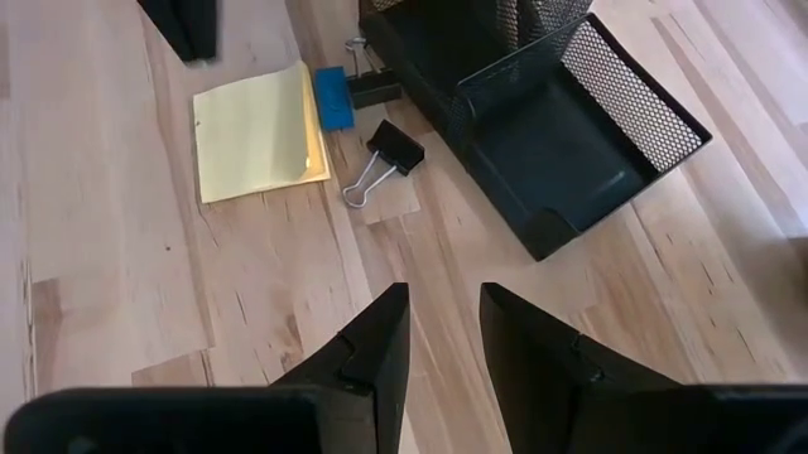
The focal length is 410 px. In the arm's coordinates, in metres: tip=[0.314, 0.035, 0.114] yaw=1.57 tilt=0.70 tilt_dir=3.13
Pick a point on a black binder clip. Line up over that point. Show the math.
Black binder clip: at (384, 159)
Going straight down, the gripper lands at: (426, 337)
Error right in the picture ≈ -0.025 m
Error up in the picture ≈ 0.107 m
Picture right, in the arm's axes = (cos(yaw), sin(yaw)) = (cos(1.57), sin(1.57)) = (0.001, 1.000)
Picture up, in the arm's axes = (-sin(yaw), cos(yaw)) = (-1.000, 0.001)
Move = error right · picture right + error up · picture up = -0.025 · (0.001, 1.000) + 0.107 · (-1.000, 0.001) = (-0.107, -0.025) m
Goal = tip + move = (0.314, 0.035) + (-0.107, -0.025) = (0.207, 0.010) m
Distance to move = √((-0.107)² + (-0.025)²) = 0.110 m
Lined up before the move (within 0.02 m)? 0.110 ≥ 0.02, so no
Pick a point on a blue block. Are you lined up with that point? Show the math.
Blue block: at (333, 97)
Going straight down, the gripper lands at: (426, 337)
Error right in the picture ≈ -0.059 m
Error up in the picture ≈ 0.150 m
Picture right, in the arm's axes = (cos(yaw), sin(yaw)) = (cos(1.57), sin(1.57)) = (0.001, 1.000)
Picture up, in the arm's axes = (-sin(yaw), cos(yaw)) = (-1.000, 0.001)
Move = error right · picture right + error up · picture up = -0.059 · (0.001, 1.000) + 0.150 · (-1.000, 0.001) = (-0.150, -0.059) m
Goal = tip + move = (0.314, 0.035) + (-0.150, -0.059) = (0.164, -0.024) m
Distance to move = √((-0.150)² + (-0.059)²) = 0.161 m
Lined up (within 0.02 m)? 0.161 ≥ 0.02, so no
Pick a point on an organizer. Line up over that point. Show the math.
Organizer: at (554, 139)
Going straight down, the gripper lands at: (426, 337)
Error right in the picture ≈ 0.086 m
Error up in the picture ≈ 0.127 m
Picture right, in the arm's axes = (cos(yaw), sin(yaw)) = (cos(1.57), sin(1.57)) = (0.001, 1.000)
Picture up, in the arm's axes = (-sin(yaw), cos(yaw)) = (-1.000, 0.001)
Move = error right · picture right + error up · picture up = 0.086 · (0.001, 1.000) + 0.127 · (-1.000, 0.001) = (-0.127, 0.086) m
Goal = tip + move = (0.314, 0.035) + (-0.127, 0.086) = (0.187, 0.121) m
Distance to move = √((-0.127)² + 0.086²) = 0.153 m
Lined up before the move (within 0.02 m)? 0.153 ≥ 0.02, so no
